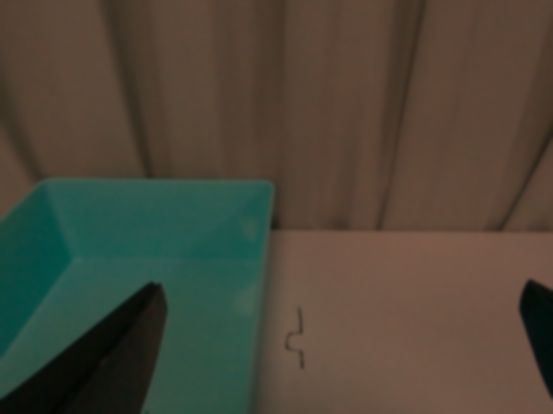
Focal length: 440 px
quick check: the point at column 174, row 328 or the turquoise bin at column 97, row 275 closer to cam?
The point at column 174, row 328.
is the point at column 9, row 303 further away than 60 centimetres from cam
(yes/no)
No.
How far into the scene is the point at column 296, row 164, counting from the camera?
~49.8 centimetres.
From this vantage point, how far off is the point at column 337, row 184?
~51.6 centimetres.
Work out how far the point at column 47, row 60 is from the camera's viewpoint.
~43.4 centimetres.
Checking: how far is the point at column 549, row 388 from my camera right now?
~9.0 centimetres.
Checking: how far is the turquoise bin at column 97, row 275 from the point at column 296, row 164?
~24.7 centimetres.
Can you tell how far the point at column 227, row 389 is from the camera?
~36.4 centimetres.
